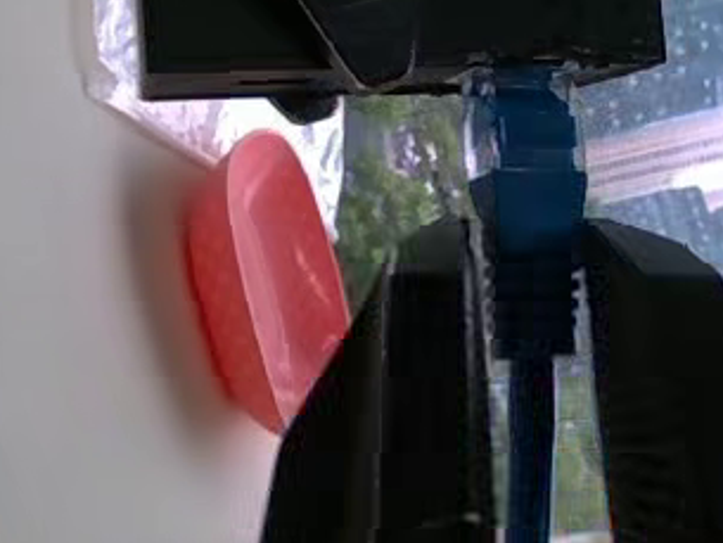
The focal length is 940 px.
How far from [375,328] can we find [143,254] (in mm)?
362

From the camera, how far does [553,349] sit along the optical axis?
9.9 centimetres

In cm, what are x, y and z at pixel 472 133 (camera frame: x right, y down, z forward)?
(1.2, -1.5, 10.0)

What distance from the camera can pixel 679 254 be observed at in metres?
0.09

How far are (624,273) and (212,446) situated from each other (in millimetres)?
379

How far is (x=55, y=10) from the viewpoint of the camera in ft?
1.28

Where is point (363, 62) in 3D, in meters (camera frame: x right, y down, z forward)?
(0.000, -0.020, 0.090)

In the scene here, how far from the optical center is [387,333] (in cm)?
7.6

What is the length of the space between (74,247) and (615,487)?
32.4cm

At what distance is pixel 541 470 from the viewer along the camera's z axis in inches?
3.89

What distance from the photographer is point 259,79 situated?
0.306 ft

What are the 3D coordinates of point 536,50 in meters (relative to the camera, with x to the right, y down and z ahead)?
(0.019, -0.023, 0.097)

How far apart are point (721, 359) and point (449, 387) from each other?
21 mm

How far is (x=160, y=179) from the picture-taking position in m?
0.46

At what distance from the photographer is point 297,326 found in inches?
20.88

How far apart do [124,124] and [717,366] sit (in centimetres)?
39.2

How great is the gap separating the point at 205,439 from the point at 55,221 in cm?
13.1

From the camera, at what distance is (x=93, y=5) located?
42.2 cm
